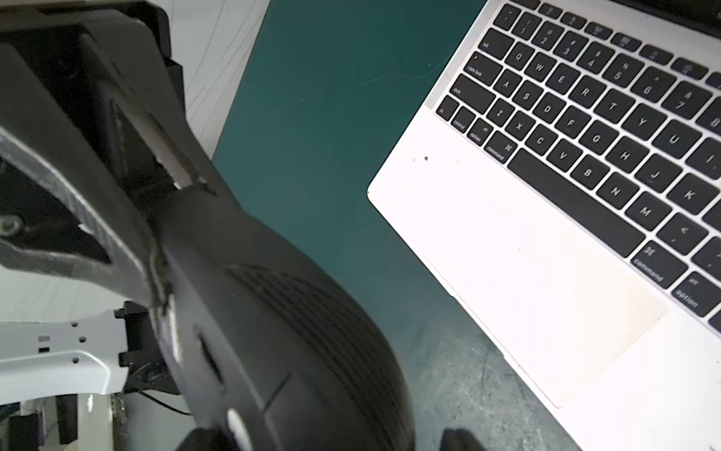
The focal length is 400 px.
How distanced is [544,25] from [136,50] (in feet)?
0.942

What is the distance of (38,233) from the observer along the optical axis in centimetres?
11.1

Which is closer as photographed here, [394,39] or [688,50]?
[688,50]

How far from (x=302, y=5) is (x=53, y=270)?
1.623 feet

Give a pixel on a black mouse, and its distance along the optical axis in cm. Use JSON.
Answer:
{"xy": [307, 372], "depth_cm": 6.8}

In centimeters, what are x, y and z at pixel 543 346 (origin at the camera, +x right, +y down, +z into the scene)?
(11.7, 7.3, 27.6)

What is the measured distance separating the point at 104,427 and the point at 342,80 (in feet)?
2.339

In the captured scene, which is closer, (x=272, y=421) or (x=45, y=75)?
(x=272, y=421)

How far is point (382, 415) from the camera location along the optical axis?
0.070 metres

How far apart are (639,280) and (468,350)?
0.116 m

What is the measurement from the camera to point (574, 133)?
284 mm

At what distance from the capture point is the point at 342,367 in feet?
0.230

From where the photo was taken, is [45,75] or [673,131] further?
[673,131]

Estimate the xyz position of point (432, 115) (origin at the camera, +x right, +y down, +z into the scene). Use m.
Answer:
(0.060, -0.089, 0.358)

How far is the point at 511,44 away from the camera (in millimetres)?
321

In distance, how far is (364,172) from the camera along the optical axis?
15.87 inches

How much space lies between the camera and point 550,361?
0.271m

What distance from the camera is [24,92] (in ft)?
0.300
